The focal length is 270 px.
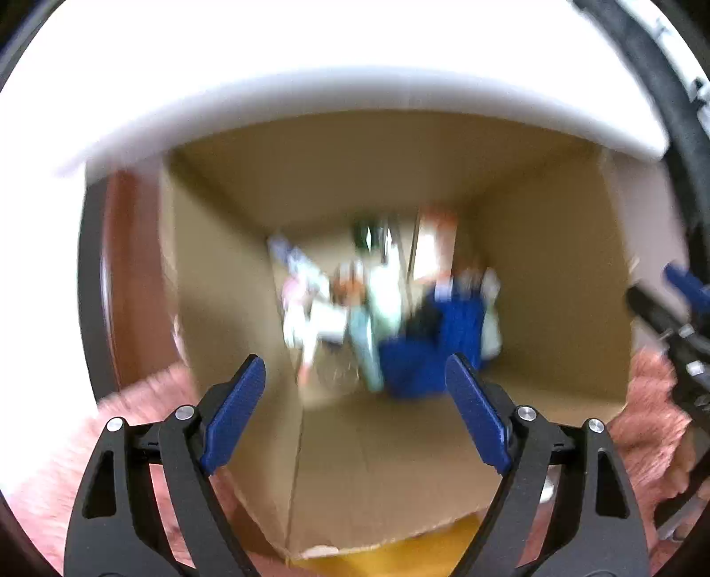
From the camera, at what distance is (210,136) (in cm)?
11.7

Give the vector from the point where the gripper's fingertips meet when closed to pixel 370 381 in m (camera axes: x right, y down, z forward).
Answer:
(0.022, 0.107, 0.269)

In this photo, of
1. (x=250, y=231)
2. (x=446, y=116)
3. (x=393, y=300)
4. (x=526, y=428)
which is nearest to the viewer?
(x=526, y=428)

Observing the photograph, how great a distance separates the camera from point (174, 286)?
0.109m

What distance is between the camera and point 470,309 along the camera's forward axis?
38.5 cm

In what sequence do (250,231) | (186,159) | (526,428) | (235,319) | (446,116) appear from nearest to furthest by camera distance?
(526,428), (186,159), (446,116), (235,319), (250,231)

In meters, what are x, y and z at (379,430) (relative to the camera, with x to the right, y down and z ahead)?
(0.028, 0.175, 0.304)

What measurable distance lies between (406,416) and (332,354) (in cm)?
14.7

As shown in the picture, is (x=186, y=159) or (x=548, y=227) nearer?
(x=186, y=159)

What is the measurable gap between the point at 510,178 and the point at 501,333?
24.5cm

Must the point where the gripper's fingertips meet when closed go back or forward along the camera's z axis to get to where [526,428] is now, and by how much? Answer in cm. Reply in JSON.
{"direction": "back", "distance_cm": 7.0}

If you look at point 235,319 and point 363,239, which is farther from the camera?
point 363,239

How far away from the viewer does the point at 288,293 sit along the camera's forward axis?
39.2cm

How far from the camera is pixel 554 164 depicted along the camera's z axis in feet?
0.729

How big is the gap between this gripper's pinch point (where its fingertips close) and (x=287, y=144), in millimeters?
140

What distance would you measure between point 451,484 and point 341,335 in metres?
0.259

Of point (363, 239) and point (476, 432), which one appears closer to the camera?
point (476, 432)

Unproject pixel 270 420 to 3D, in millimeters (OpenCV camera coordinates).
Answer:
(-80, 124, 227)

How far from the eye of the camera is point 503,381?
0.344 meters

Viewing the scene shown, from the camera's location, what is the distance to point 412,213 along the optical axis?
16.27 inches

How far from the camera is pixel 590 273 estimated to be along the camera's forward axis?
0.214m

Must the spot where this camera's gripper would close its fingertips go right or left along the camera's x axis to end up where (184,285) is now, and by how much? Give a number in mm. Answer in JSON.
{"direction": "left", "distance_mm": 89}

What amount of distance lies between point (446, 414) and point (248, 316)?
0.858ft

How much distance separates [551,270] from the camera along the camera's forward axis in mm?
276

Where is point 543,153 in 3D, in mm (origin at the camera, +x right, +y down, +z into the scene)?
(194, -140, 208)

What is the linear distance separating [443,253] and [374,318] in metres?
0.153
